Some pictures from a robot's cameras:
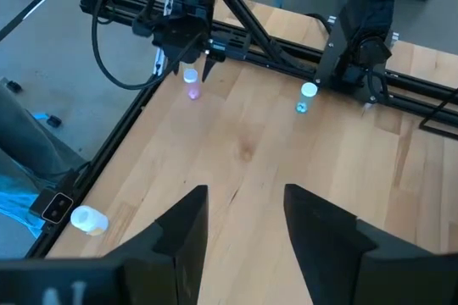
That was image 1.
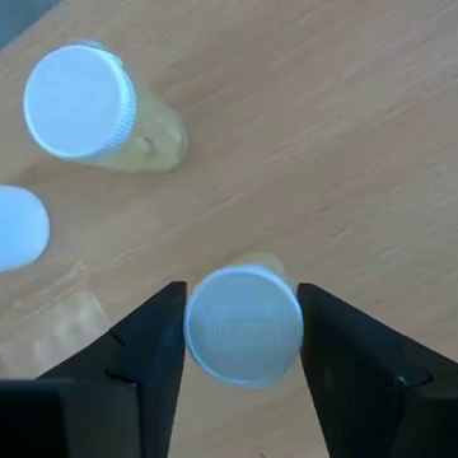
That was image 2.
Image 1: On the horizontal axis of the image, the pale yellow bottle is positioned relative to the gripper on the left.
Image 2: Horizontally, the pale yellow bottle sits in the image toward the left.
